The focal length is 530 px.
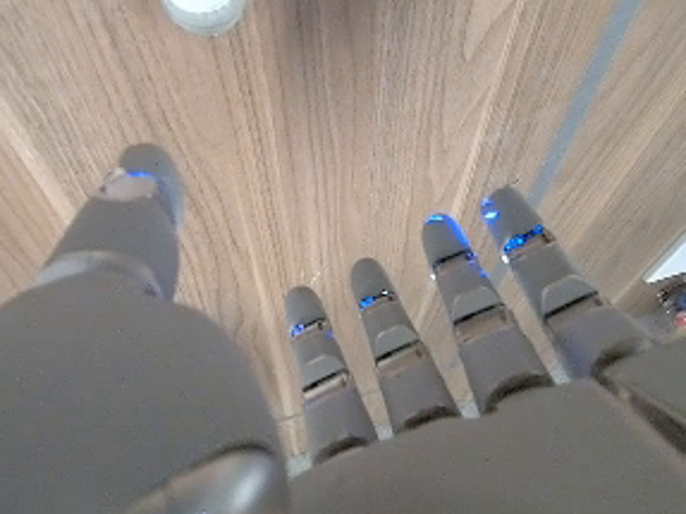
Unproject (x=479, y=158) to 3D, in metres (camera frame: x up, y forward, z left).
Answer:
(0.066, 0.404, -0.101)

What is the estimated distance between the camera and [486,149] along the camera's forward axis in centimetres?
39.7

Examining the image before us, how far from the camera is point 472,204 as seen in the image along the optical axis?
1.487 ft

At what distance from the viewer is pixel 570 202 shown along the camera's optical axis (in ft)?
1.654

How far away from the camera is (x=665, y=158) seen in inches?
19.55

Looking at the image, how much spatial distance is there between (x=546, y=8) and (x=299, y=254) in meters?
0.228

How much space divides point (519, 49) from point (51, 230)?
0.992 feet

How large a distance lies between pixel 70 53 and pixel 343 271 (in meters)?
0.278

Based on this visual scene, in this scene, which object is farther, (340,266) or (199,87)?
(340,266)

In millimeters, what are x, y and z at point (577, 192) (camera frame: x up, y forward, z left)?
(53, 493, -212)

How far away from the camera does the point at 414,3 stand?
280 millimetres

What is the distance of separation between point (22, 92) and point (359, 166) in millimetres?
201

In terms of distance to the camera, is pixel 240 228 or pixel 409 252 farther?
pixel 409 252

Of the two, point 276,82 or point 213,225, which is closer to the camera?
point 276,82

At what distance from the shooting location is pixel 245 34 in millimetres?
263

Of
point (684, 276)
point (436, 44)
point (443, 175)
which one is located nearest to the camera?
point (436, 44)

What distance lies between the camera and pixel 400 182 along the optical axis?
39.6cm

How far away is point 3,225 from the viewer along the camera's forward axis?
0.307 metres

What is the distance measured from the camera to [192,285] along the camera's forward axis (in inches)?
16.39

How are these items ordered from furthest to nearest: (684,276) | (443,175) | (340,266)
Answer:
(684,276)
(340,266)
(443,175)

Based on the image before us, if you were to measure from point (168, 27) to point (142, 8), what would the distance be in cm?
1.4

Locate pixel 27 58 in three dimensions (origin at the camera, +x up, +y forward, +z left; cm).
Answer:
(8.1, 23.6, 14.1)

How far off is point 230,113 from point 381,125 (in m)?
0.098
